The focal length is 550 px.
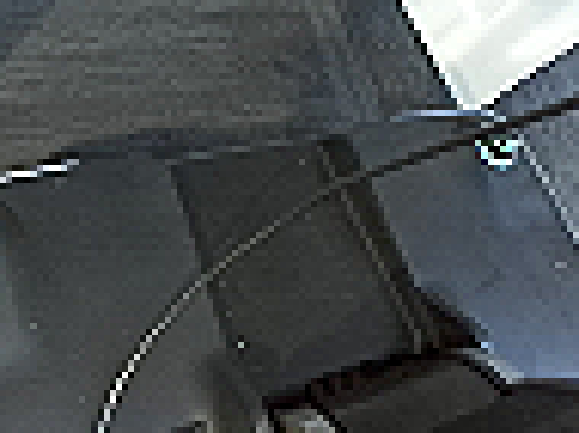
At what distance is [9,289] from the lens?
0.39 meters

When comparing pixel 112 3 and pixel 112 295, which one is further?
pixel 112 3

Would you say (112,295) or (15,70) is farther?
(15,70)

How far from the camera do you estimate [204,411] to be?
0.40 meters

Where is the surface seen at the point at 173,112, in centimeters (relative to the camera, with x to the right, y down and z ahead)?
(-16.8, -15.0, 78.9)

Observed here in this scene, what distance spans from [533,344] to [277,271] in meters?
0.26

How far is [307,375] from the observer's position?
0.47 m

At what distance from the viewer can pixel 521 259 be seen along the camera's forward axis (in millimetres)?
580

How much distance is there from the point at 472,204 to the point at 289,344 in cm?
25.5

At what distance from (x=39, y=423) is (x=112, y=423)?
4.8 cm

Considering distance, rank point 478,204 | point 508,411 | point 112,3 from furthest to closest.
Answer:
point 112,3 → point 478,204 → point 508,411

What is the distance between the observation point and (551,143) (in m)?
1.08

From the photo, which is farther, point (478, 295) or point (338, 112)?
point (338, 112)

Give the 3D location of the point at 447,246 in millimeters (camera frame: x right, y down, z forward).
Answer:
(158, 31, 551)

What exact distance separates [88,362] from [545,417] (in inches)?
11.83

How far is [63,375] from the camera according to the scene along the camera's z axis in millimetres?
382

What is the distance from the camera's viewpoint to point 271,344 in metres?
0.47

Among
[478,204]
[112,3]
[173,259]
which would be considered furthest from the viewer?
[112,3]

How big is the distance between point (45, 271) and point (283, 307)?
202 millimetres

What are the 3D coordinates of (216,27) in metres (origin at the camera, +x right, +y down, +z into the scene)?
(-0.115, -0.297, 0.855)

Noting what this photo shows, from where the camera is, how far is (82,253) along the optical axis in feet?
1.38

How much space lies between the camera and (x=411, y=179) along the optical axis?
0.57 m

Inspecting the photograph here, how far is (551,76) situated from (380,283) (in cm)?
82.7
